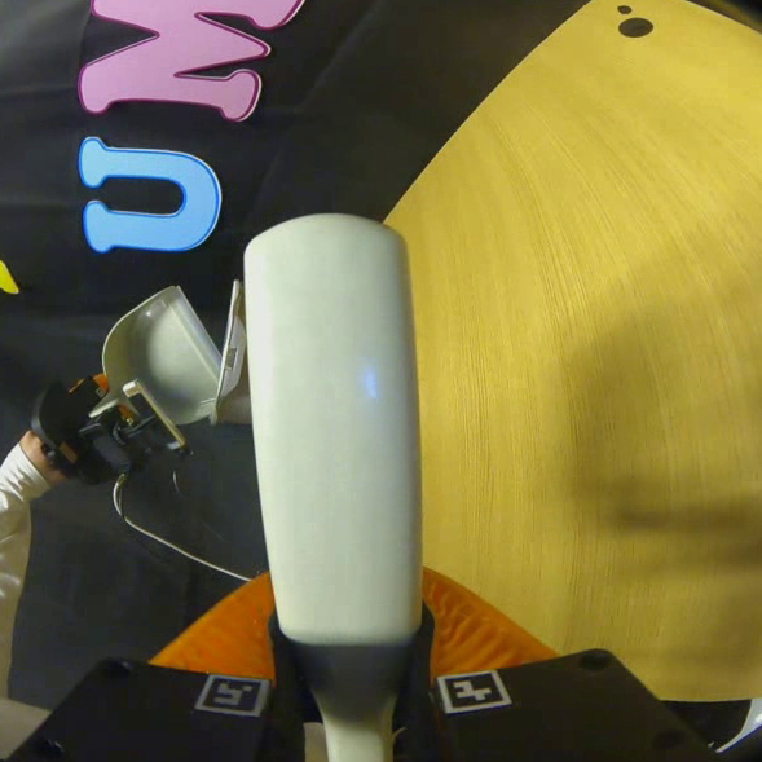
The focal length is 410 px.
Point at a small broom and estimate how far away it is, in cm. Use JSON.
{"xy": [335, 427], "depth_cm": 8.2}
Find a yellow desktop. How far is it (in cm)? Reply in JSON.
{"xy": [670, 348], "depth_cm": 20.4}
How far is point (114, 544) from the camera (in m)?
0.934
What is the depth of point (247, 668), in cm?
7.5
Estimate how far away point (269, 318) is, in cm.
8.4
